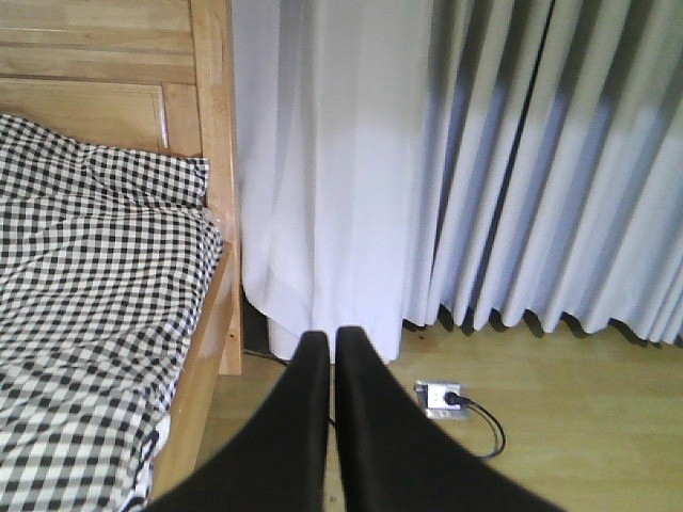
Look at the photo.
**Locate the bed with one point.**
208,352

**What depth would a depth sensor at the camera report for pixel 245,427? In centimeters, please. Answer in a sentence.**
Pixel 245,427 is at a depth of 7.9 cm.

